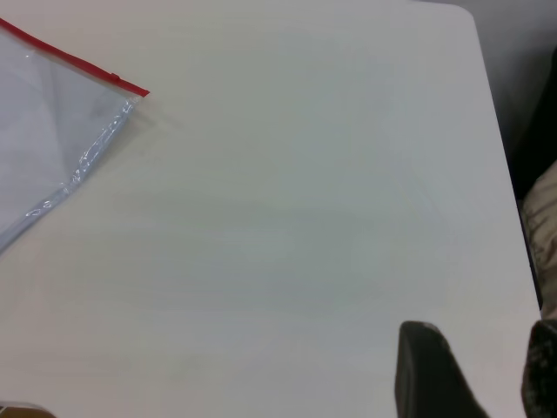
[request] How far away does the point at 338,380 sit from the point where this was shot (cm)? Roughly is fine. Say it as you would aloud.
[reply] forty-six centimetres
[request] In this picture, how far from the camera is the point at 513,211 (cm)? Roughly is fine. Say it as you would aloud.
[reply] fifty-seven centimetres
[request] dist the point at 338,380 to the point at 513,211 (cm)? Roughly is fine. Say it as you would aloud.
[reply] twenty-seven centimetres
[request] What distance separates the point at 152,293 from the camera (cm)? Roughly is fine. Say it as you would aloud.
[reply] forty-nine centimetres
[request] I want the one farther from the camera, the point at 265,286 or the point at 263,139.
[reply] the point at 263,139
